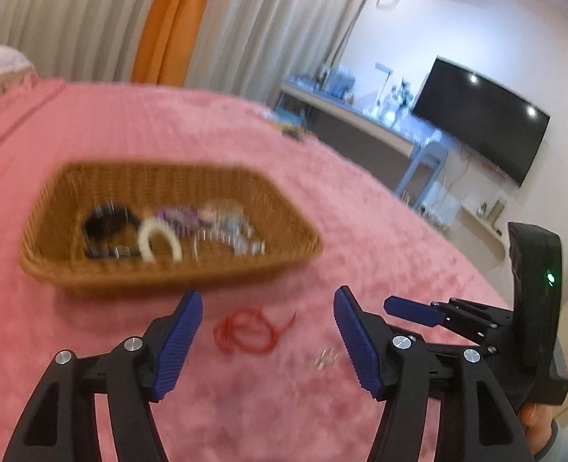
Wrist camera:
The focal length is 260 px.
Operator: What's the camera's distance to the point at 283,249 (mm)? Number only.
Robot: 299
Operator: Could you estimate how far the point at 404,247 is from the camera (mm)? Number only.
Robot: 493
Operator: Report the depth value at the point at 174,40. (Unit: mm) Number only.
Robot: 1342
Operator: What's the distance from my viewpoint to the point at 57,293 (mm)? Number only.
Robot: 158
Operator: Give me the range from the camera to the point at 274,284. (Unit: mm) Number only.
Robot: 281
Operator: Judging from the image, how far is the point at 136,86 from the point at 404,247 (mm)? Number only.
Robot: 1321
